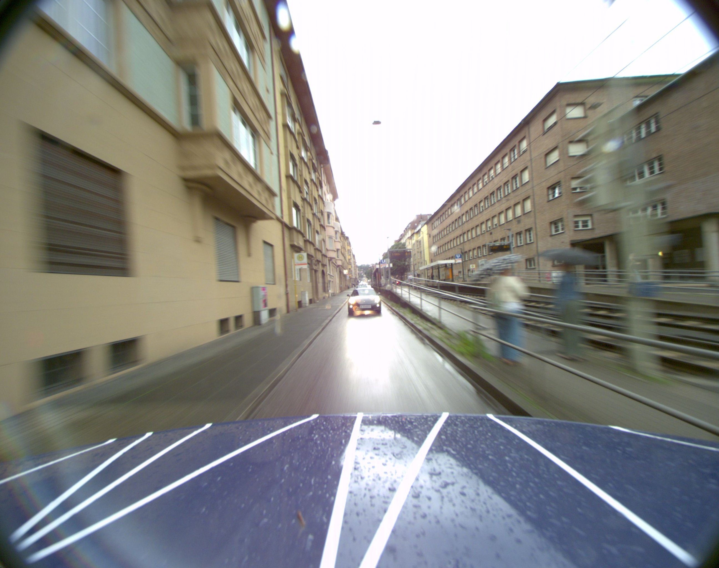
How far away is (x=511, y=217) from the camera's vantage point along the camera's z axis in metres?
31.5

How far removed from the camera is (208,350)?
6.54 metres

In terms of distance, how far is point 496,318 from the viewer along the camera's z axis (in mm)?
4019

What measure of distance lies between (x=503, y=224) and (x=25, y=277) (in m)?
38.7

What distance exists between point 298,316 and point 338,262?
31017 mm

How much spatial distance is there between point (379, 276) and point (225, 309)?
2707 cm

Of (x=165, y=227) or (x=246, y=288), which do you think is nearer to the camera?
(x=165, y=227)

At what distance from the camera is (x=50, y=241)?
3.58 m

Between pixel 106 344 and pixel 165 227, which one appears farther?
pixel 165 227

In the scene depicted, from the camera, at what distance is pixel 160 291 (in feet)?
17.7

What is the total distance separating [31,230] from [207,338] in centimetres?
413

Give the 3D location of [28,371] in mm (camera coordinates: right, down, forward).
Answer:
(-4234, 1080, 3214)

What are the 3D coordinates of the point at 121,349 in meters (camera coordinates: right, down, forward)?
(-4.23, 1.11, 4.47)

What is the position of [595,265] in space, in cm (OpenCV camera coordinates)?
(370, -34, 398)

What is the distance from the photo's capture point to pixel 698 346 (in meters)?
5.30

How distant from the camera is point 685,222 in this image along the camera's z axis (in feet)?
48.0

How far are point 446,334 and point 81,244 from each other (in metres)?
7.55

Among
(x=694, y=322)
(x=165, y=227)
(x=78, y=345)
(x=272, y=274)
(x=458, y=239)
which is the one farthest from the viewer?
(x=458, y=239)

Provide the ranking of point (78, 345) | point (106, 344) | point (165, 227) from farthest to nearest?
point (165, 227), point (106, 344), point (78, 345)

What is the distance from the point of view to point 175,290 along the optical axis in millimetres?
5824

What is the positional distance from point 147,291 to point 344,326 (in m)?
6.42

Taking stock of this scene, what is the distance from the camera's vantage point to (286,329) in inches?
373

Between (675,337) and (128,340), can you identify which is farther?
(675,337)
